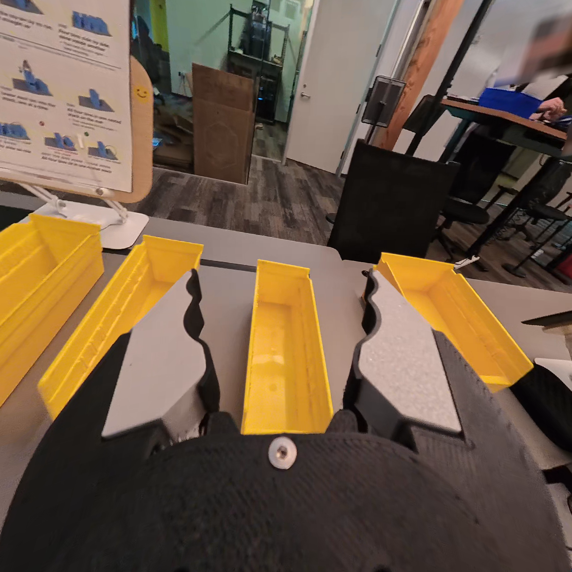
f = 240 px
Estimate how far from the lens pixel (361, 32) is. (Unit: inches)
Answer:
Approx. 118.1in.
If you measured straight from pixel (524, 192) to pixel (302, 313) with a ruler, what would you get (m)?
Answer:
Approx. 3.050m.
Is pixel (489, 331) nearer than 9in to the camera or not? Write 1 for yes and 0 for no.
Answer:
0
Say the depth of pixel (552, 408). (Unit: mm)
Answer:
Approx. 491mm.
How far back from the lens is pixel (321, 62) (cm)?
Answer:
Approx. 321.5cm.
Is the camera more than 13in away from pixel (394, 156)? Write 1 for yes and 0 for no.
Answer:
1
